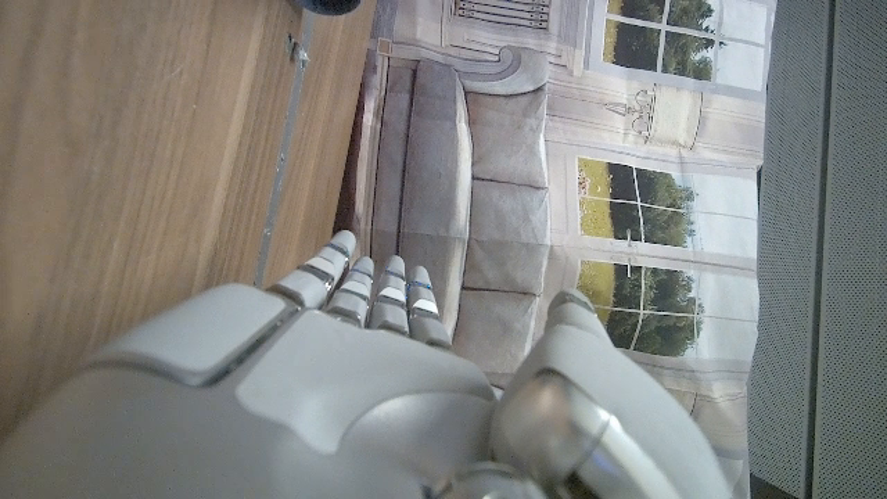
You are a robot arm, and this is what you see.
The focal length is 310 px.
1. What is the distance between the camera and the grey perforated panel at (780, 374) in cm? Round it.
124 cm.
